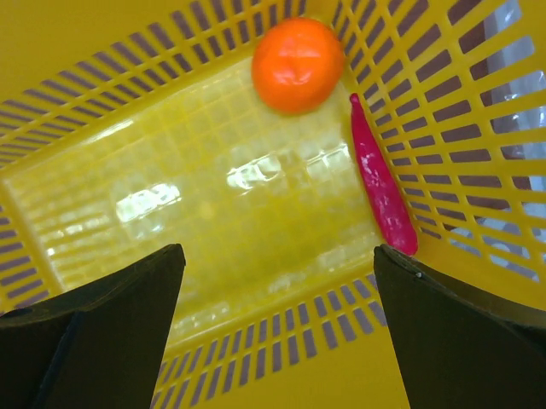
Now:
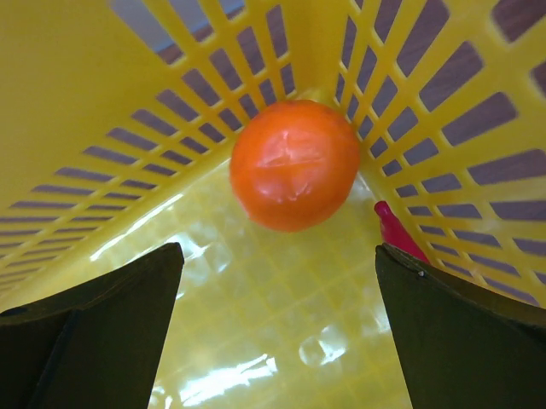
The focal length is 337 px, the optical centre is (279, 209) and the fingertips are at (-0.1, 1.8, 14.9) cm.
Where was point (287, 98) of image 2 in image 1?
[298, 19]
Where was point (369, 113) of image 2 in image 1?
[355, 29]
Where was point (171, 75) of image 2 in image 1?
out of view
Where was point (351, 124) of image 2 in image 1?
[340, 44]
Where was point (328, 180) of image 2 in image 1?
[321, 74]
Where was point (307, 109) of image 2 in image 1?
[314, 24]
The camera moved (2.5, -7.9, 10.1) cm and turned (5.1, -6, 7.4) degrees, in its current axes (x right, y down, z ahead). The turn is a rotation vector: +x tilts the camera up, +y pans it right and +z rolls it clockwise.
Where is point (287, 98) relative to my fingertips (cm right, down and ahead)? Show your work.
In image 1: (298, 19)
Lens distortion: small
Corrected for the turn = (298, 19) rotated by (-5.1, 6, -7.4) degrees = (310, 52)
Disparity in y = 52 - 98 = -46 px
Pixels from centre = 52 - 209 = -157 px
Depth = (focal length * move down - pixels from centre * move ahead) / disparity = (337 * (-7.9) - (-157) * 10.1) / (-46) = (-2662.3 - (-1585.7)) / (-46) = -1076.6 / (-46) = 23.4 cm
Right of the camera = (x - centre x) * depth / focal length = (287 - 279) * 23.4 / 337 = 0.6 cm
Down from the camera = (y - centre y) * depth / focal length = (98 - 209) * 23.4 / 337 = -7.7 cm
Offset = (right, down, depth) - fingertips = (0.6, -7.7, 23.4) - (-0.1, 1.8, 14.9) = (0.7, -9.5, 8.5) cm
Between the fingers? no
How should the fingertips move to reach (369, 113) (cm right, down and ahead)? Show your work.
In image 1: (355, 29)
Lens distortion: small
Corrected for the turn = (355, 29) rotated by (-5.1, 6, -7.4) degrees = (367, 52)
Disparity in y = 52 - 113 = -61 px
Pixels from centre = 52 - 209 = -157 px
Depth = (focal length * move down - pixels from centre * move ahead) / disparity = (337 * (-7.9) - (-157) * 10.1) / (-61) = (-2662.3 - (-1585.7)) / (-61) = -1076.6 / (-61) = 17.6 cm
Right of the camera = (x - centre x) * depth / focal length = (369 - 279) * 17.6 / 337 = 4.7 cm
Down from the camera = (y - centre y) * depth / focal length = (113 - 209) * 17.6 / 337 = -5.0 cm
Offset = (right, down, depth) - fingertips = (4.7, -5.0, 17.6) - (-0.1, 1.8, 14.9) = (4.8, -6.8, 2.7) cm
Between the fingers? no
